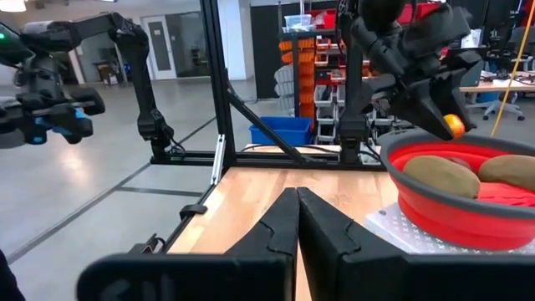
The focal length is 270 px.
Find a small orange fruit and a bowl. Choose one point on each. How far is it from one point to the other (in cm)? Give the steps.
Small orange fruit: at (452, 119), depth ≈ 32.5 cm
Bowl: at (474, 224), depth ≈ 26.0 cm
Gap across the image ≈ 11.2 cm
Depth gap = 32.5 - 26.0 = 6.5 cm
Total distance = √(gap across the image² + depth gap²) = √(11.2² + 6.5²) = 12.9 cm
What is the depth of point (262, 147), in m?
0.955
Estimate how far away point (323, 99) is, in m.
2.534
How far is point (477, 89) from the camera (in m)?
1.950
